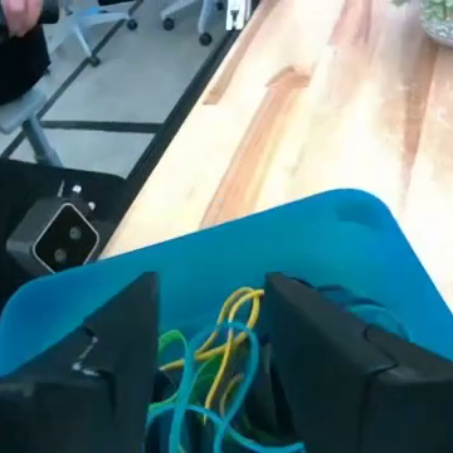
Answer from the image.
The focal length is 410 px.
Does the hand's line of travel pass the shallow teal bin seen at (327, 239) at a distance of 30 millimetres or less? (Y/N)
Answer: N
How much does the wrist need to advance for the fingertips to be even with the shallow teal bin?
Answer: Approximately 88 millimetres.
